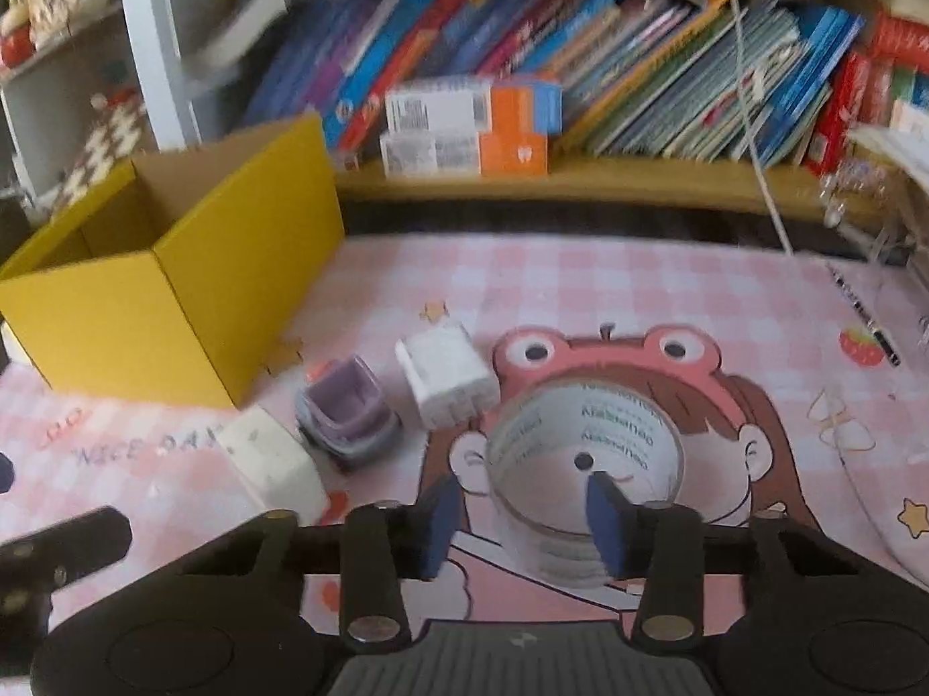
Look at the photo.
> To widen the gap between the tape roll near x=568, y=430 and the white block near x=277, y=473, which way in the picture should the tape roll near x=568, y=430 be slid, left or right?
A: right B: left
A: right
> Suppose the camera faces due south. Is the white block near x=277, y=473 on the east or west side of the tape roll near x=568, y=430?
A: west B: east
B: east
